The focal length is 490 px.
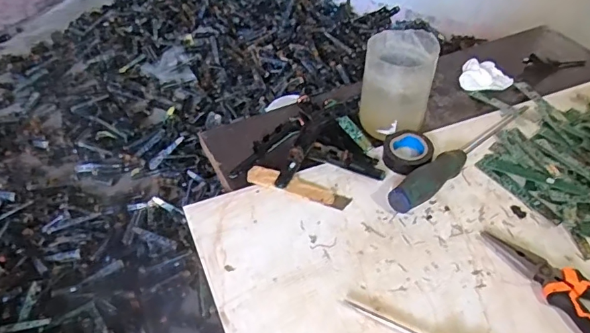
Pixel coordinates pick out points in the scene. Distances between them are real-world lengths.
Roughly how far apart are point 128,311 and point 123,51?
80.2 cm

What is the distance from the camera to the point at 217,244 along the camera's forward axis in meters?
0.443

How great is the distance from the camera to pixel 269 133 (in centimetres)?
55.0

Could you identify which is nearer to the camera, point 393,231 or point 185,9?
point 393,231

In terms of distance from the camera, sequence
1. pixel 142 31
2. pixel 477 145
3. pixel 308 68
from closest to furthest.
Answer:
pixel 477 145
pixel 308 68
pixel 142 31

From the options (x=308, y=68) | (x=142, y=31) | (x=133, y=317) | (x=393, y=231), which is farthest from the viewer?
(x=142, y=31)

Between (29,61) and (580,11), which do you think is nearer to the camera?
(580,11)

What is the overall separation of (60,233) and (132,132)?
295 millimetres

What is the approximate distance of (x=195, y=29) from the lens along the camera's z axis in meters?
1.403

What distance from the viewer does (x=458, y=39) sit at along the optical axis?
1.313m

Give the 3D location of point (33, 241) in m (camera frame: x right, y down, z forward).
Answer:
(-0.499, 0.142, 0.929)

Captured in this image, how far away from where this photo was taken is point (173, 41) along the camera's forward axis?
4.542 ft

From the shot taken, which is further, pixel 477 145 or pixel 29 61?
pixel 29 61

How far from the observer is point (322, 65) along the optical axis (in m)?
1.267

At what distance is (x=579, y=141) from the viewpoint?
1.736 ft

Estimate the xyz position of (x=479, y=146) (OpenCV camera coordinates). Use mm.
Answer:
(207, -23, 548)

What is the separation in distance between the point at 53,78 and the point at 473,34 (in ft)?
3.679

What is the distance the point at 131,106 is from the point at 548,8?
1.047 metres

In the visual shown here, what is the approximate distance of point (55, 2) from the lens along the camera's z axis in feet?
5.169

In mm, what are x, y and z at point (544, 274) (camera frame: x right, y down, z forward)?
(213, 92, 416)

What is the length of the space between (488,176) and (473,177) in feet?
0.051

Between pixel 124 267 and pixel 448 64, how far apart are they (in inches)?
25.85

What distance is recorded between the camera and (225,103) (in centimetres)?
123.1
